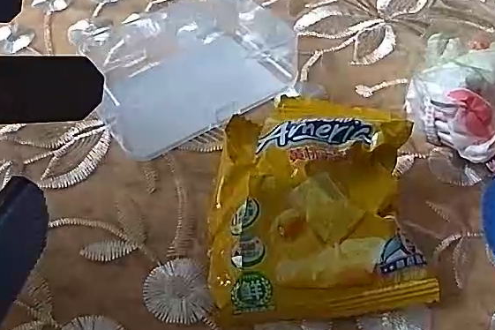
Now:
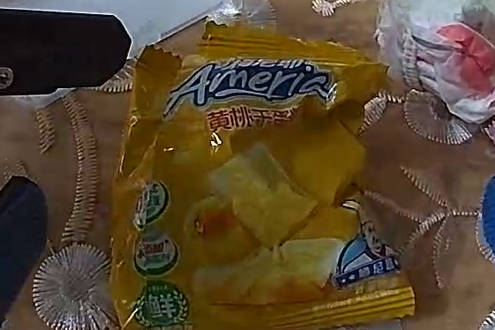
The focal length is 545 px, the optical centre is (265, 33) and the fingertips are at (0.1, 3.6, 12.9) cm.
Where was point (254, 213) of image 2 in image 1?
[321, 219]
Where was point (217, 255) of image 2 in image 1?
[293, 251]
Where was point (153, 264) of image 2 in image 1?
[246, 259]
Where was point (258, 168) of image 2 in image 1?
[324, 188]
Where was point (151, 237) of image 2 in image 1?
[246, 239]
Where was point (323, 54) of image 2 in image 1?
[366, 114]
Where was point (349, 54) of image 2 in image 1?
[385, 114]
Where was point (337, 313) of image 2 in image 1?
[381, 298]
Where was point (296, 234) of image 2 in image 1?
[351, 234]
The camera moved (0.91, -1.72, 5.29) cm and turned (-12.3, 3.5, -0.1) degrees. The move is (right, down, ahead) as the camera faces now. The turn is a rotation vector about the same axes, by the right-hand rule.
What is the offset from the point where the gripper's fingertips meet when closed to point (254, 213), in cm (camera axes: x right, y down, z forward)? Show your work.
In image 1: (321, 219)
Lens distortion: small
Corrected for the turn = (321, 219) rotated by (12.3, -3.5, 0.1) degrees = (285, 95)
Shift in y = 95 - 213 = -118 px
Pixels from centre = 95 - 33 = 62 px
Depth = (focal length * move down - pixels from centre * move ahead) / shift = (545 * (-1.72) - 62 * 5.29) / (-118) = (-937.4 - 327.98) / (-118) = -1265.38 / (-118) = 10.7 cm
Right of the camera ≈ -0.2 cm
Down from the camera ≈ 3.7 cm
Offset = (right, down, depth) - fingertips = (-0.2, 3.7, 10.7) - (0.1, 3.6, 12.9) = (-0.3, 0.1, -2.2) cm
Would the fingertips close on that exact spot? yes
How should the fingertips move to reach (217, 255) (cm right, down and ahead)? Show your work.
In image 1: (293, 251)
Lens distortion: large, but it mostly cancels out here
Corrected for the turn = (293, 251) rotated by (12.3, -3.5, 0.1) degrees = (259, 124)
Shift in y = 124 - 255 = -131 px
Pixels from centre = 124 - 33 = 91 px
Depth = (focal length * move down - pixels from centre * move ahead) / shift = (545 * (-1.72) - 91 * 5.29) / (-131) = (-937.4 - 481.39) / (-131) = -1418.79 / (-131) = 10.8 cm
Right of the camera ≈ -1.0 cm
Down from the camera ≈ 4.7 cm
Offset = (right, down, depth) - fingertips = (-1.0, 4.7, 10.8) - (0.1, 3.6, 12.9) = (-1.1, 1.1, -2.1) cm
Would the fingertips close on that exact spot? yes
